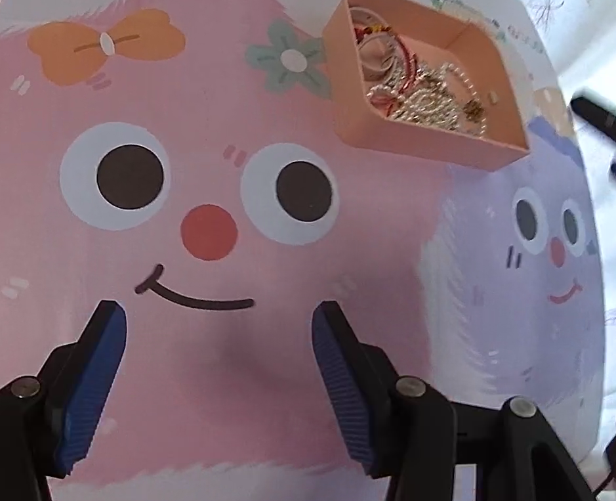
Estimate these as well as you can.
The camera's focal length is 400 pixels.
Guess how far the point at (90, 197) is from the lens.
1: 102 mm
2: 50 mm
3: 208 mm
3

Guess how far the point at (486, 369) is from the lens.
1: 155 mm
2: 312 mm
2

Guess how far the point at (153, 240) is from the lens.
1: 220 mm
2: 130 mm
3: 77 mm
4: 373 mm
1

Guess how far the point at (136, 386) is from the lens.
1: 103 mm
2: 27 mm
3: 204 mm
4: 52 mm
3

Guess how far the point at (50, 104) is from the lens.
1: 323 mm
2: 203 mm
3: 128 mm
2

